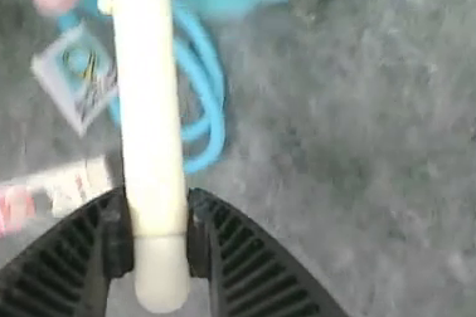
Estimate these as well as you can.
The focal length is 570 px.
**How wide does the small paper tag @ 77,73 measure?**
2.7cm

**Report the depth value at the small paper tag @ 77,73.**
21.3cm

